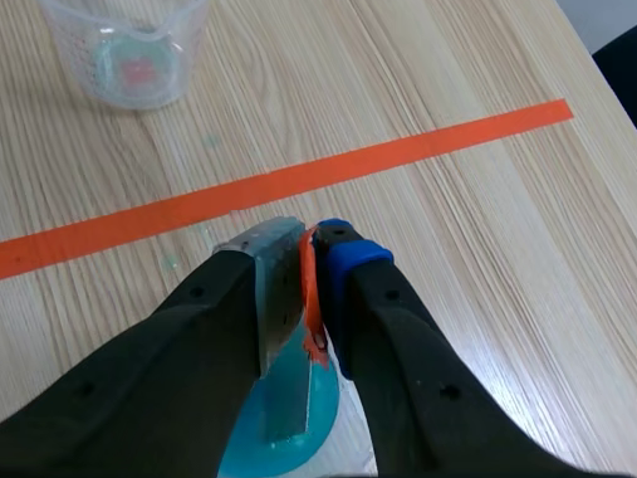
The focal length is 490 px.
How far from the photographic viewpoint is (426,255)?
0.325 metres

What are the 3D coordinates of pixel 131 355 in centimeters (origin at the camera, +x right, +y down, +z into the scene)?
(-2.6, 1.6, 7.2)

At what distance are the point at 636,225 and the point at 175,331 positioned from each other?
0.411 m

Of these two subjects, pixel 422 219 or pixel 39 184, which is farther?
pixel 422 219

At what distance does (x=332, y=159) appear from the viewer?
1.093 ft

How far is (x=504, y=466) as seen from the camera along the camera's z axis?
0.054 metres

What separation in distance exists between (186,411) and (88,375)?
0.018 metres

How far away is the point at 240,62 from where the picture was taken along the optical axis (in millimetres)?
346

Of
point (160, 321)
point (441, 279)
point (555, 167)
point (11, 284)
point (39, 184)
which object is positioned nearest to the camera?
point (160, 321)

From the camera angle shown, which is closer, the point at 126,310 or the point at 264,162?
the point at 126,310

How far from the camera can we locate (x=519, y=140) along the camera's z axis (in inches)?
14.97

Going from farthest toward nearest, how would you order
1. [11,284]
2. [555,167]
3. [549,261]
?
[555,167]
[549,261]
[11,284]

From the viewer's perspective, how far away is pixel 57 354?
0.836 ft

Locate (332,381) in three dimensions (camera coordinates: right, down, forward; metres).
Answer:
(0.007, 0.074, 0.258)

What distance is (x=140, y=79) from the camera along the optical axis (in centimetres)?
27.7

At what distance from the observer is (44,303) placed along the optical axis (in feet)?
0.859

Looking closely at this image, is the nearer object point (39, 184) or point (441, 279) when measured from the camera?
point (39, 184)

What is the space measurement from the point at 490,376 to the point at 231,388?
250mm

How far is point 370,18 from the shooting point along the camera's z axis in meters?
0.389

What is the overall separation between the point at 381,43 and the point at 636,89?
0.919 feet

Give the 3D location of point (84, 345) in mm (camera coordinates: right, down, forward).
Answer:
(-118, 54, 258)

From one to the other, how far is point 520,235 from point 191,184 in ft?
0.757

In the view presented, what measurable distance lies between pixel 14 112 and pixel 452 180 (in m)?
0.283
